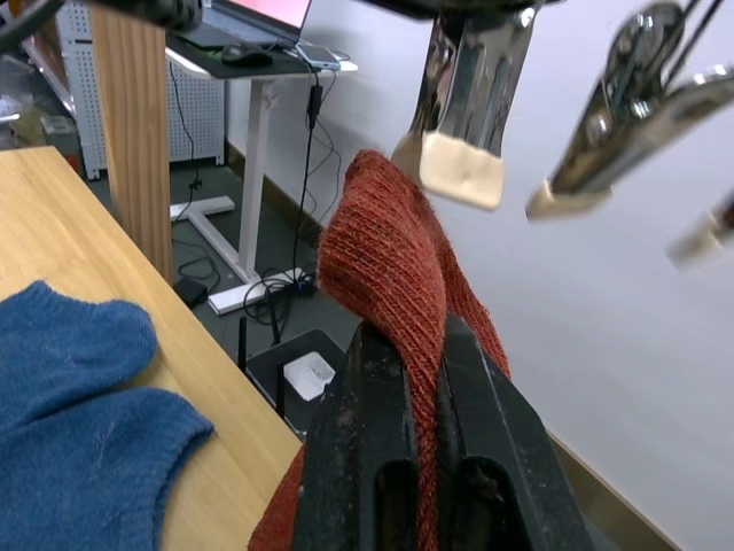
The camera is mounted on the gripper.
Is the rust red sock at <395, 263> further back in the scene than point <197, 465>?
no

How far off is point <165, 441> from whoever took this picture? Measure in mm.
Estimated at 229 millimetres.

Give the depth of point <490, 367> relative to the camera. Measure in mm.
It's about 69 millimetres away.

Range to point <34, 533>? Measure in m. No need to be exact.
The depth is 0.19 metres.

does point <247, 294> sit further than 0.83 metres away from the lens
yes

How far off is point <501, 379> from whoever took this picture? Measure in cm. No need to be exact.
Point <501, 379> sits about 7 centimetres away.

